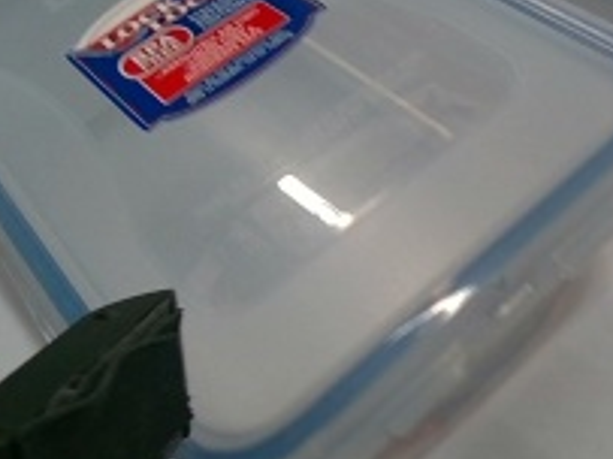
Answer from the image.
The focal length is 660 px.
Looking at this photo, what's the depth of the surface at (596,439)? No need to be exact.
The surface at (596,439) sits about 149 mm away.
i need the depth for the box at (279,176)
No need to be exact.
Roughly 134 mm from the viewpoint.
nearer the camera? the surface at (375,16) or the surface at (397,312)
the surface at (397,312)
